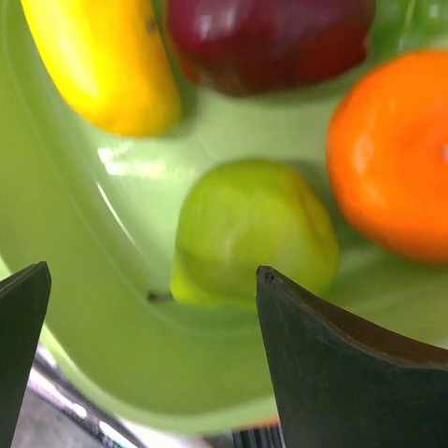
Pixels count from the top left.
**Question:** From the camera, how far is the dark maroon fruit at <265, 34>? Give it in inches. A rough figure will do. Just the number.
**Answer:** 6

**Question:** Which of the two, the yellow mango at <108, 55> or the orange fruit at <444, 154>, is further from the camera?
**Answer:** yellow mango

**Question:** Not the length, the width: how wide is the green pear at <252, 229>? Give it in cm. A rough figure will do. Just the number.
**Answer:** 7

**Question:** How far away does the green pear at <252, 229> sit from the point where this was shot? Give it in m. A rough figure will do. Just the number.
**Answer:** 0.16

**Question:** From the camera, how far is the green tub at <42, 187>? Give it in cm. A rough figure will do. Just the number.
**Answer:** 22

